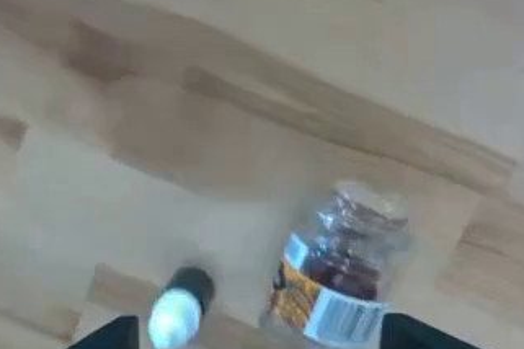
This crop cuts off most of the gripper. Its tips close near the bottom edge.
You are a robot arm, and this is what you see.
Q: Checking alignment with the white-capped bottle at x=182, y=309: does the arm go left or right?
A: Looks like left.
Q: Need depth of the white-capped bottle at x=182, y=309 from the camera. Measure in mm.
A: 187mm.
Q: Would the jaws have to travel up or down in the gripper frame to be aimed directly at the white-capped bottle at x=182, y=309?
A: Move the gripper down.
